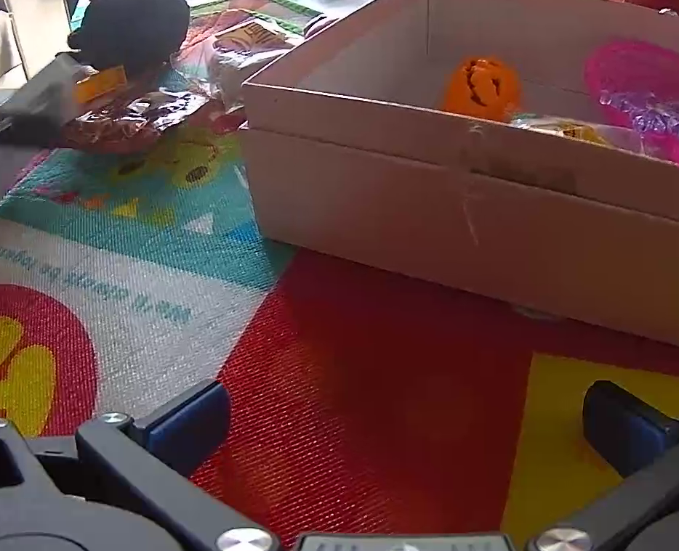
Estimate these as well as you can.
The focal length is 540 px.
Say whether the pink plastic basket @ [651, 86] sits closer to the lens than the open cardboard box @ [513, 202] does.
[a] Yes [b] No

[b]

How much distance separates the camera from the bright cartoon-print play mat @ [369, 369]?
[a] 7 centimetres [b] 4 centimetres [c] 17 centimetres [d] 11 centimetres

[c]

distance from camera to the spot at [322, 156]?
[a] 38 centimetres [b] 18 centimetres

[b]

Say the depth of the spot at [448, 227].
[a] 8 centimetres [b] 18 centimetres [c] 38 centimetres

[b]

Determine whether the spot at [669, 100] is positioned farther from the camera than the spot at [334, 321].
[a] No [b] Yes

[b]

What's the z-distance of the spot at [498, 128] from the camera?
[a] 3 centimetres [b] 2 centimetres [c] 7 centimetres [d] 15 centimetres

[d]

